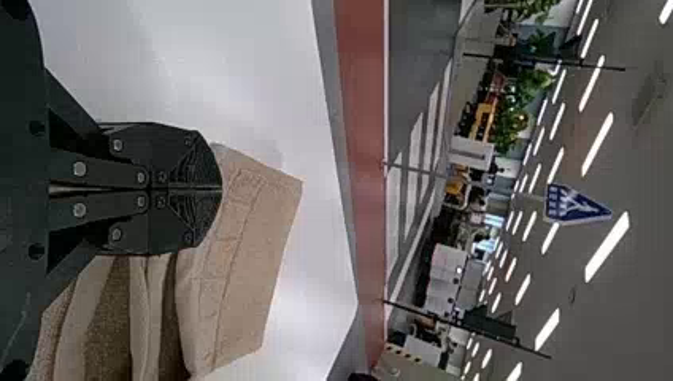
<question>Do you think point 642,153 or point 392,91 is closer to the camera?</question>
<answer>Looks like point 392,91.</answer>
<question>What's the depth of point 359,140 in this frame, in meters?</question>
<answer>It's about 2.90m away.</answer>
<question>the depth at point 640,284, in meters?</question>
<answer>Point 640,284 sits about 3.58m away.</answer>
